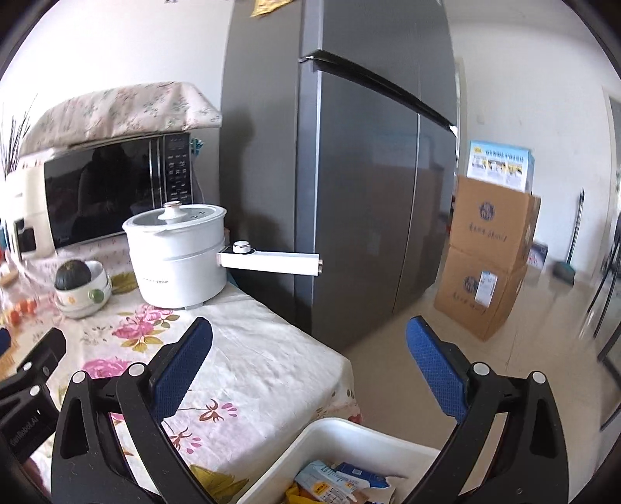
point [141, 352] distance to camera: 301 mm.
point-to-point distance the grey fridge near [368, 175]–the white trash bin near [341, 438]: 539 mm.
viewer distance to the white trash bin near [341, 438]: 277 mm.
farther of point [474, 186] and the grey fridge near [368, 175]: Point [474, 186].
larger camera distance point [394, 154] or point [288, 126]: Point [394, 154].
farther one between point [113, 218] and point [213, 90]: Point [213, 90].
